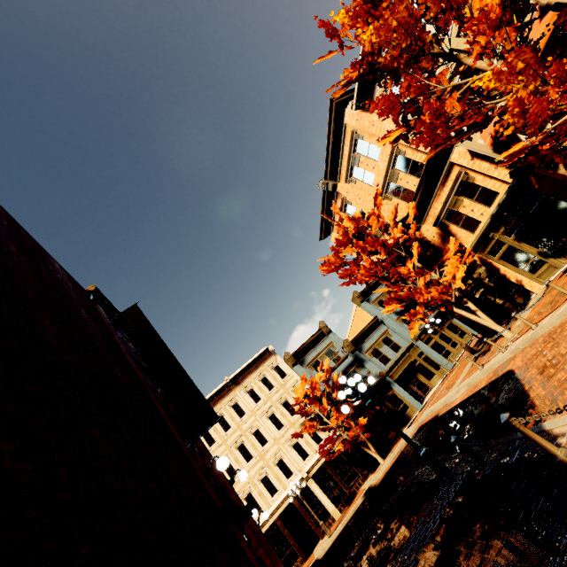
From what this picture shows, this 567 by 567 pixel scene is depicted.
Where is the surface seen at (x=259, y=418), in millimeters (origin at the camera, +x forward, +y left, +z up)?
(24562, 2111, -11706)

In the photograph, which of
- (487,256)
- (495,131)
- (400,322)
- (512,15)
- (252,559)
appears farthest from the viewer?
(400,322)

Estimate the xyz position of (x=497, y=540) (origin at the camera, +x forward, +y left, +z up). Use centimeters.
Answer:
(424, -320, -385)

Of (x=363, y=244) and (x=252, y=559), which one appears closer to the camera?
(x=252, y=559)

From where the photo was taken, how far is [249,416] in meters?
24.7

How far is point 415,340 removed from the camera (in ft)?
90.2

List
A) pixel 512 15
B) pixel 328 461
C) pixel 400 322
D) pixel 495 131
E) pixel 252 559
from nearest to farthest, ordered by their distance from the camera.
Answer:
pixel 252 559
pixel 512 15
pixel 495 131
pixel 328 461
pixel 400 322

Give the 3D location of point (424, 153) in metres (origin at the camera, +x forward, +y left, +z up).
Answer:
(15.76, -7.85, 7.21)

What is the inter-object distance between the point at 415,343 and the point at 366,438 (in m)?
10.7

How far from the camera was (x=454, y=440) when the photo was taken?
6027mm

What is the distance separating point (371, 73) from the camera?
364 inches

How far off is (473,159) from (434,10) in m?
8.56

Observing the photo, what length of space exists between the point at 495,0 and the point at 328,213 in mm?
17608

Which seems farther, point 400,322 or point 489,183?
point 400,322

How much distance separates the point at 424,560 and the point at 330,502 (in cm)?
1839

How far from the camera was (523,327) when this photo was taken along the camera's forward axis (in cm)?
1265

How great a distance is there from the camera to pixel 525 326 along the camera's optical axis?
12.3m

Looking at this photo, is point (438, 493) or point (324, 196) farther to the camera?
point (324, 196)

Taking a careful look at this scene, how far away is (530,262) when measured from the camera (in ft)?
48.8

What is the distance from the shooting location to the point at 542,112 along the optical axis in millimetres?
6395

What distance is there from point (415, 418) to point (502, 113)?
918 inches

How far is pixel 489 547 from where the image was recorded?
4.27 meters

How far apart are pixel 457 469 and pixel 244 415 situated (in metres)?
20.4
